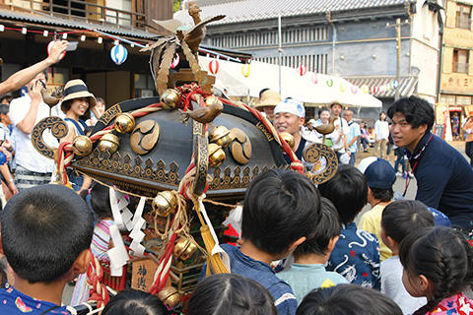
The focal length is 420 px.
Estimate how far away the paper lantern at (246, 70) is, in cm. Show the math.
Edge pixels: (246, 63), (246, 77)
Actual size ≈ 33.4 cm
Apparent size = 77 - 63 = 14 px
Depth = focal length × actual size / apparent size = 420 × 33.4 / 14 = 1002.0 cm
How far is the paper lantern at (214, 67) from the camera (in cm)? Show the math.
Edge pixels: (213, 59), (213, 74)
Actual size ≈ 34.5 cm
Apparent size = 74 - 59 = 15 px
Depth = focal length × actual size / apparent size = 420 × 34.5 / 15 = 966.0 cm
